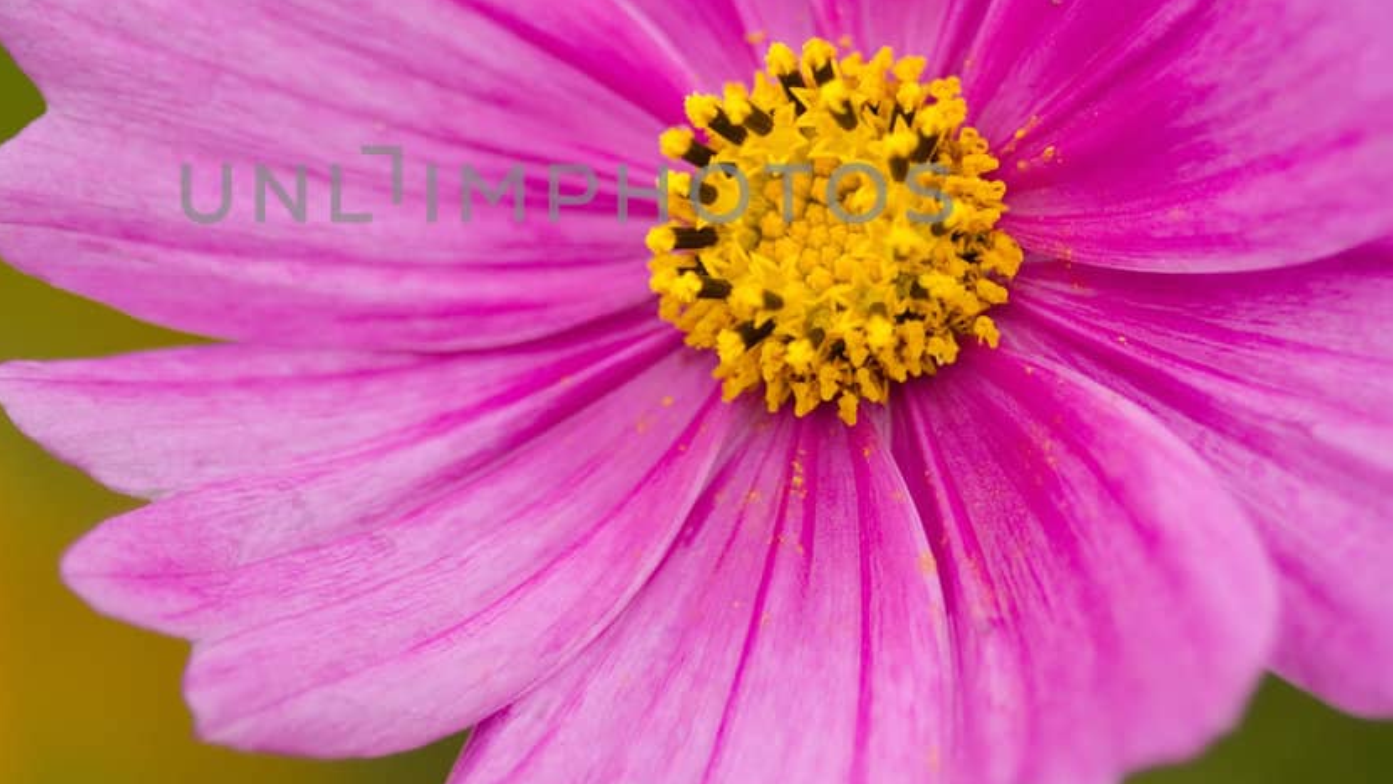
Wider than 3.5 cm? I mean the flower disc florets at pixel x=829, y=229. Yes or no?
Answer: No.
What's the distance to the pink petal at pixel x=314, y=78 from the camera position? No need to be exact. Reply in plain English.
Answer: 12 cm or so.
how far between the flower disc florets at pixel x=829, y=229 and the pink petal at pixel x=314, y=78
No need to be exact. Reply in plain English.
Answer: That's roughly 2 cm.
camera to the flower disc florets at pixel x=829, y=229 distance pls
No need to be exact. Reply in plain English.
Answer: Estimated at 13 cm.
